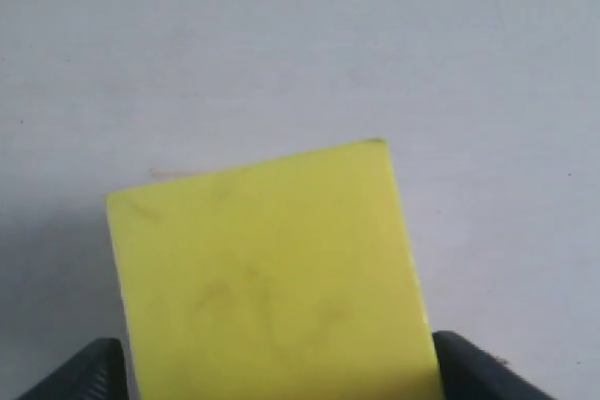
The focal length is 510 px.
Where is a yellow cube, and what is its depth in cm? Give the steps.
Pixel: (281, 343)
Opposite edges: (130, 339), (416, 282)
Size in the image = √((416 - 130)² + (339 - 282)²) = 292 px
Physical size ≈ 5.8 cm
Depth = focal length · physical size / size in the image = 510 · 5.8 / 292 = 10.1 cm
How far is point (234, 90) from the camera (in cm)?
25.2
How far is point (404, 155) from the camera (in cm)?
24.4
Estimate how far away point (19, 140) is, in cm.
25.8
